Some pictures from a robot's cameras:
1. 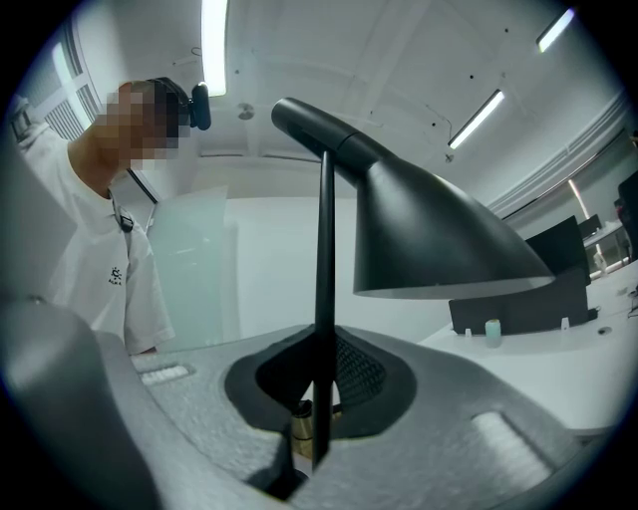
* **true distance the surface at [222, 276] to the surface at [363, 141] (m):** 1.59
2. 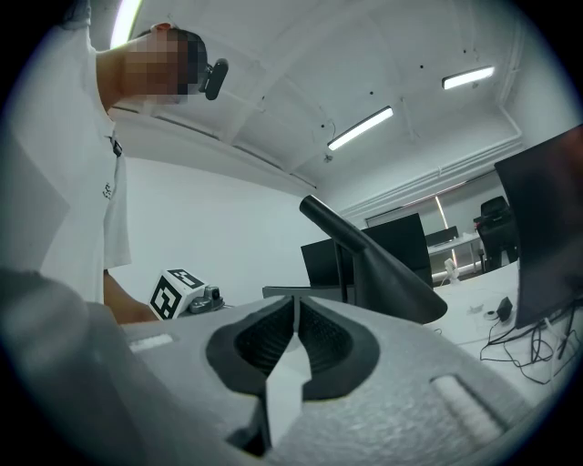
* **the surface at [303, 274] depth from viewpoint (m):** 2.24
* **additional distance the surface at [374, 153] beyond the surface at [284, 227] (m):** 0.39
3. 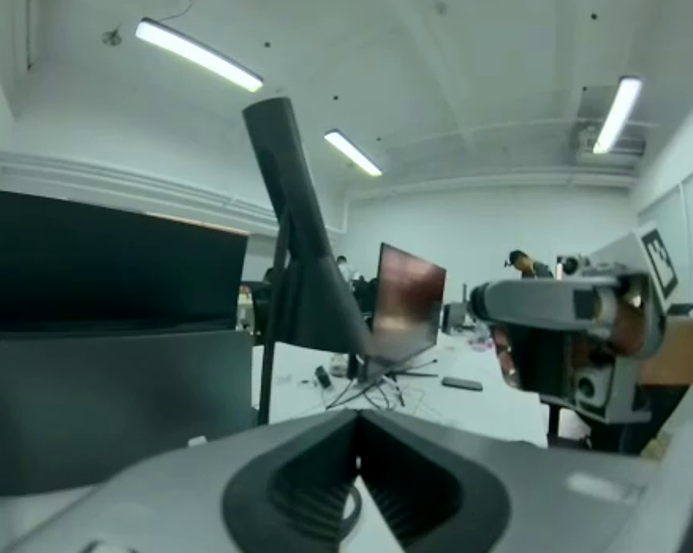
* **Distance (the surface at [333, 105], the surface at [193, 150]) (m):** 1.97
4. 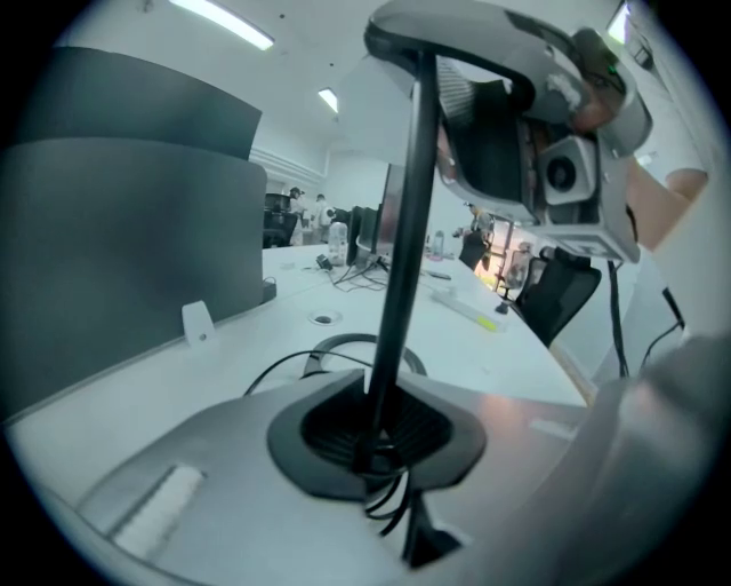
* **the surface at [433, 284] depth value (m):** 0.68
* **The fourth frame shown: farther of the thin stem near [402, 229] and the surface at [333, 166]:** surface at [333, 166]
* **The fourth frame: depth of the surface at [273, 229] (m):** 1.75
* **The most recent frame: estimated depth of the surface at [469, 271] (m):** 1.23
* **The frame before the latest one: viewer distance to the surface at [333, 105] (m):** 3.04
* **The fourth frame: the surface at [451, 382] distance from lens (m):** 0.21
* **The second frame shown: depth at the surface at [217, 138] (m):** 2.10
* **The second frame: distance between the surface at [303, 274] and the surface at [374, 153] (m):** 3.19
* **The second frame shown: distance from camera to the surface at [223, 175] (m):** 1.92
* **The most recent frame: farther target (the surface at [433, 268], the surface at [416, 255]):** surface at [433, 268]
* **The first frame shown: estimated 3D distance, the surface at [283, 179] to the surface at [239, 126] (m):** 1.08
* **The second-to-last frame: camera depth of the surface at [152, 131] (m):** 2.20
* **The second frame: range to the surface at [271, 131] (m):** 2.28
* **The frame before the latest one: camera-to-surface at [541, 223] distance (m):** 3.10
